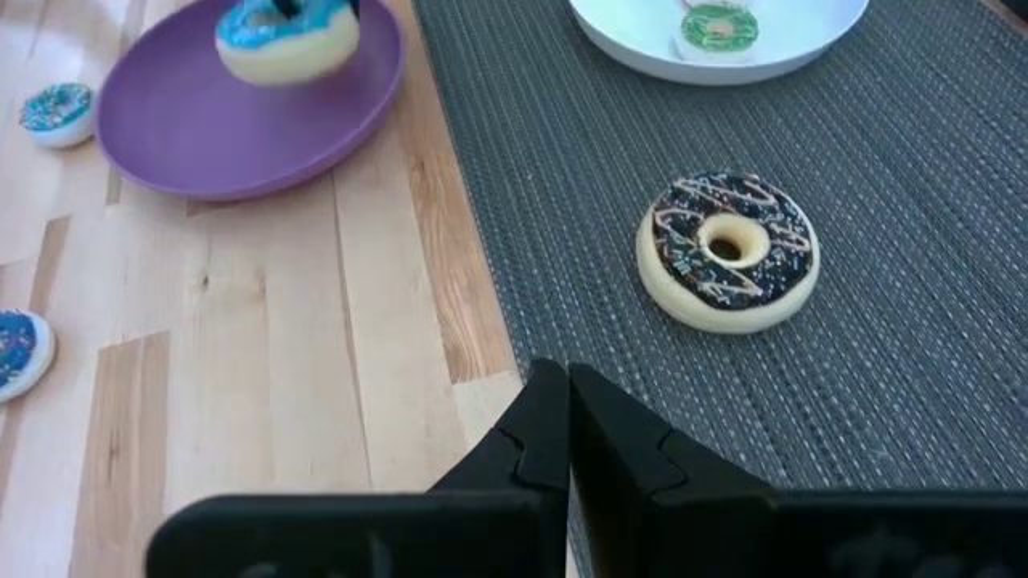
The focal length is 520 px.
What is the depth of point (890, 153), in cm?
29.0
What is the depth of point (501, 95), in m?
0.335
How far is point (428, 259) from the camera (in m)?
0.281
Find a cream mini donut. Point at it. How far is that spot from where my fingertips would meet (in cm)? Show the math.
Where the fingertips would meet: pixel (569, 382), depth ≈ 10.9 cm
Cream mini donut: pixel (726, 240), depth ≈ 25.0 cm
Forward = object depth − fingertip depth = 25.0 − 10.9 = 14.1 cm
Right of the fingertips ≈ 8.9 cm
Down from the fingertips ≈ -4.4 cm
Distance = √(forward² + right² + down²) = √(14.1² + 8.9² + (-4.4)²) = 17.2 cm
